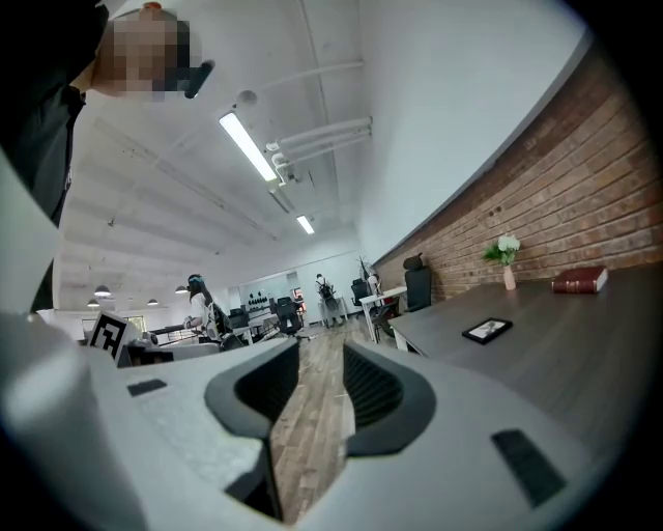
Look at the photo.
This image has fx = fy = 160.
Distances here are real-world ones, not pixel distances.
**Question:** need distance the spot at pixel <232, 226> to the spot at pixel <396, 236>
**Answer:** 13.5 ft

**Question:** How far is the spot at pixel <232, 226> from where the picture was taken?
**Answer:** 13.2 ft

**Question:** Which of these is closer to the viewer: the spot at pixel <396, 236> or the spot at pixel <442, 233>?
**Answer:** the spot at pixel <442, 233>

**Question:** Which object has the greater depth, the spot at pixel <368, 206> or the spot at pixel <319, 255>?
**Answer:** the spot at pixel <319, 255>

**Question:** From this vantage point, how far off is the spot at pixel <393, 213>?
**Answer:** 6.5 ft

